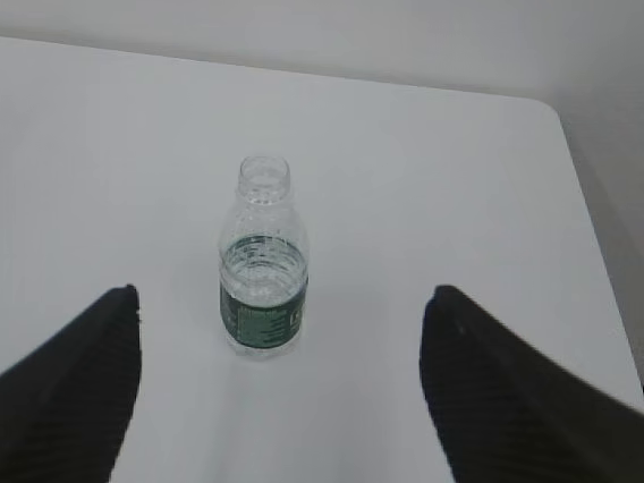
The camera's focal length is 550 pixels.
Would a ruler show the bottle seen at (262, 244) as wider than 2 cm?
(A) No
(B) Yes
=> (B)
